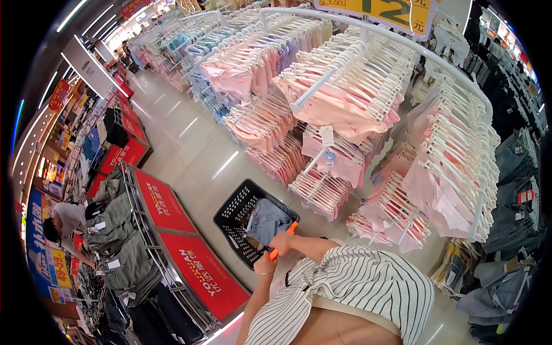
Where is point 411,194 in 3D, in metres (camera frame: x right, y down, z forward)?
(0.336, 0.052, 0.375)

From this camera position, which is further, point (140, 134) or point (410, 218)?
point (140, 134)

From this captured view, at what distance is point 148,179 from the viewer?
133.0cm

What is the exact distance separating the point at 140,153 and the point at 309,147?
2402 mm

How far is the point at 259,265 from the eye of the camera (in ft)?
1.894

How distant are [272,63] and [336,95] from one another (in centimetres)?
26.7

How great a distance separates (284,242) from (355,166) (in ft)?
1.282

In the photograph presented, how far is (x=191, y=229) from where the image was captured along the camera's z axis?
1336mm

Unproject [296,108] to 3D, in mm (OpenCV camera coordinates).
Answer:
(38, -191, 485)

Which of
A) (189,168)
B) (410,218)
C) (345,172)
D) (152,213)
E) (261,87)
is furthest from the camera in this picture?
(189,168)

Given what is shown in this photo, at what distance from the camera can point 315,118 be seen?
0.475 metres

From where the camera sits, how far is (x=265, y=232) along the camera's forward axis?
115.0cm

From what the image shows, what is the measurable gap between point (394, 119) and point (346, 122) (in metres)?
0.122

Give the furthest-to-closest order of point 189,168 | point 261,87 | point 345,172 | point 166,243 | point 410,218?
point 189,168, point 166,243, point 345,172, point 261,87, point 410,218

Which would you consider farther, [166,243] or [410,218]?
[166,243]

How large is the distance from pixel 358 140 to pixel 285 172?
2.293 feet

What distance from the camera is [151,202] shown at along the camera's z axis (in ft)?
3.549

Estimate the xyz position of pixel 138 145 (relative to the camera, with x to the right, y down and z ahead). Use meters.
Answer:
(-2.060, -0.418, 1.824)

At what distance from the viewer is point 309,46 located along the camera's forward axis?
21.81 inches

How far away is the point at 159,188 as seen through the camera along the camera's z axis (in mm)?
1412

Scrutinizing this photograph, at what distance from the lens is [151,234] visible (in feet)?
2.772

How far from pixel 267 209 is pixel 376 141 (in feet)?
2.747

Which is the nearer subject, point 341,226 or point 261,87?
point 261,87
